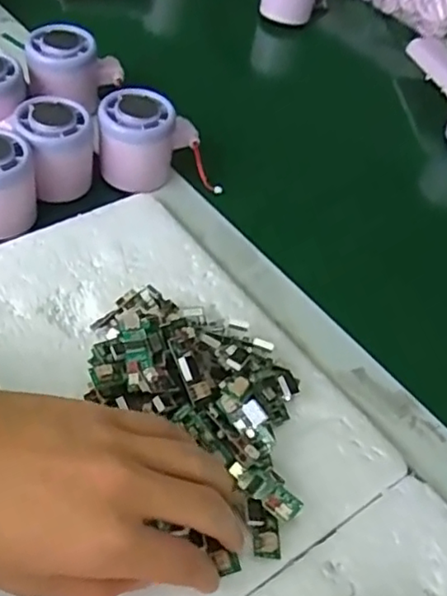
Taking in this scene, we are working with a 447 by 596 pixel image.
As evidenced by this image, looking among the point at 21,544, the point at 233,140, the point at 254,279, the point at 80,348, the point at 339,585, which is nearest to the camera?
the point at 21,544

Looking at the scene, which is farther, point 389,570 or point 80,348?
point 80,348

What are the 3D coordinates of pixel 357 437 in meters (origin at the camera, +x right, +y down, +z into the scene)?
(0.077, 0.081, 0.356)

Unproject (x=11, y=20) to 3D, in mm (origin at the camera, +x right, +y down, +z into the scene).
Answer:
(-202, -262, 611)

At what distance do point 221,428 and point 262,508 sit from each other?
47mm

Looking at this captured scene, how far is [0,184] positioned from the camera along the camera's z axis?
1.311 feet

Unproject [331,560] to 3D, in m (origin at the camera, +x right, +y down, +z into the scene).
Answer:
(0.055, 0.134, 0.308)

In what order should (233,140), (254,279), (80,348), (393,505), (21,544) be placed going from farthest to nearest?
(233,140)
(254,279)
(80,348)
(393,505)
(21,544)

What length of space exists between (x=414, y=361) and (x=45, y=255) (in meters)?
0.373

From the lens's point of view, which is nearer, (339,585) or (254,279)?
(339,585)

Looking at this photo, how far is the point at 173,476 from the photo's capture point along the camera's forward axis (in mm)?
244

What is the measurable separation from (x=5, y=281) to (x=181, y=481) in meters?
0.208

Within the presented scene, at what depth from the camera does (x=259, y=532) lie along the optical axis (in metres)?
0.301

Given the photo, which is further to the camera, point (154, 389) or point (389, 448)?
point (389, 448)

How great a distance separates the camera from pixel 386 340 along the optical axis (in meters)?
0.628

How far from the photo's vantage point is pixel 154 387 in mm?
313

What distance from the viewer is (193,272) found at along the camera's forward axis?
420 millimetres

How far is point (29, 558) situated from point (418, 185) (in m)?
0.540

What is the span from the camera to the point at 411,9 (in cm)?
72.2

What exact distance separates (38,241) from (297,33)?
1.449 feet

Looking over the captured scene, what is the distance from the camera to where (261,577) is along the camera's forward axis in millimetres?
297

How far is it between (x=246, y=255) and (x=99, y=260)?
11.0 cm

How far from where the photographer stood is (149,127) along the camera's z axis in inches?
17.73
